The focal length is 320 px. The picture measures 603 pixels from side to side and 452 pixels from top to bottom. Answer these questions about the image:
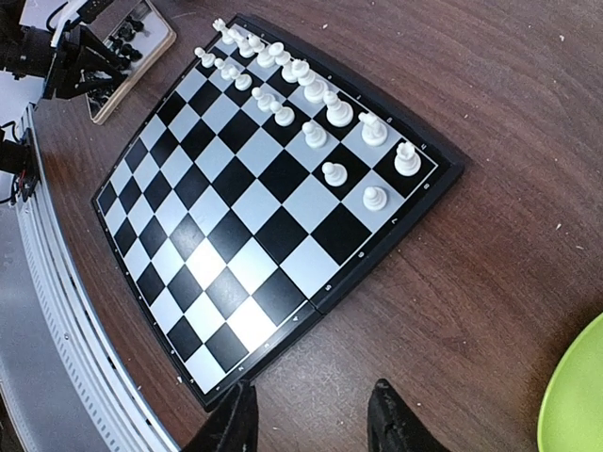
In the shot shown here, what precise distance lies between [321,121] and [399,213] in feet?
0.299

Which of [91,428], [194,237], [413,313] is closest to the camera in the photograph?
[413,313]

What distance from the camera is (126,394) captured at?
0.955 ft

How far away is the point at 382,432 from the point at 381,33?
290 millimetres

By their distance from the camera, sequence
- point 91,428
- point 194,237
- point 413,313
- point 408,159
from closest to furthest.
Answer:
1. point 408,159
2. point 413,313
3. point 194,237
4. point 91,428

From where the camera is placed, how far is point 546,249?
0.589 feet

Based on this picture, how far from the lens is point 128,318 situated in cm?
30.1

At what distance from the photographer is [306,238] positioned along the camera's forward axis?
22.5cm

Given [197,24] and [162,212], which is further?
[197,24]

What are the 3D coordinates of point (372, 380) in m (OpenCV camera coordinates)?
(0.048, 0.114, 0.209)

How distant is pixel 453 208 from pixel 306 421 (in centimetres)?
19.6

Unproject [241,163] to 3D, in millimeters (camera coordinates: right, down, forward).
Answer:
(-53, -49, 254)

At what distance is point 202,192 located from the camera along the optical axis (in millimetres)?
264

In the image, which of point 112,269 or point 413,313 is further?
point 112,269

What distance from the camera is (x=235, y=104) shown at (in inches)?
10.50

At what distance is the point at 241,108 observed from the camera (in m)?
0.263

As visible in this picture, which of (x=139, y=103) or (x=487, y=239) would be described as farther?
(x=139, y=103)

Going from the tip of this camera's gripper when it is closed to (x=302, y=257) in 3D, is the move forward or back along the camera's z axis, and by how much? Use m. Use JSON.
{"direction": "forward", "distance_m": 0.132}

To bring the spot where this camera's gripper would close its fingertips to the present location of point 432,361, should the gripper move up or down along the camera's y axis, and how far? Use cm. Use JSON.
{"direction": "down", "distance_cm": 4.1}

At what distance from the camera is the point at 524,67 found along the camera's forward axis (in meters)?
0.198

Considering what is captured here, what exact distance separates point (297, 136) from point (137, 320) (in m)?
0.248

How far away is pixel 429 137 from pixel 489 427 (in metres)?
0.215

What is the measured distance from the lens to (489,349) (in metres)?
0.184

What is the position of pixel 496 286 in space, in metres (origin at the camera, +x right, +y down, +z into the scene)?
(0.130, 0.043, 0.190)

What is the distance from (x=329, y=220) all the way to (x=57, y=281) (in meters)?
0.418

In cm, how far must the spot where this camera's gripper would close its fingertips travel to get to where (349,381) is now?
14.1

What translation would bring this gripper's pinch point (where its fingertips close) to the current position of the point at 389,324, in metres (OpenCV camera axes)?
(0.057, 0.016, 0.120)
